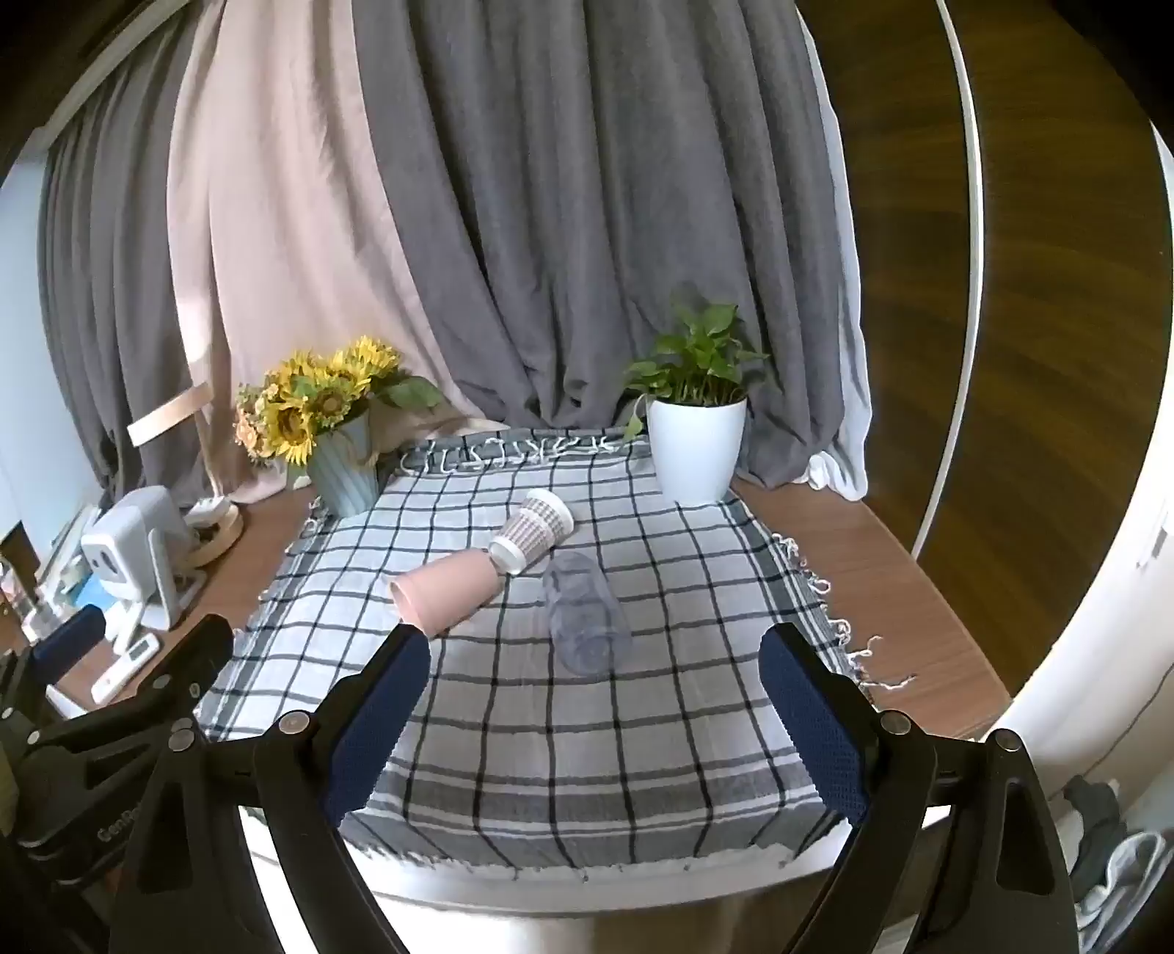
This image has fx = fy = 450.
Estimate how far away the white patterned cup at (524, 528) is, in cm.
53.8
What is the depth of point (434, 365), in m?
0.740
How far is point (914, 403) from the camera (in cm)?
46.3
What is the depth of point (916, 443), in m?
0.473
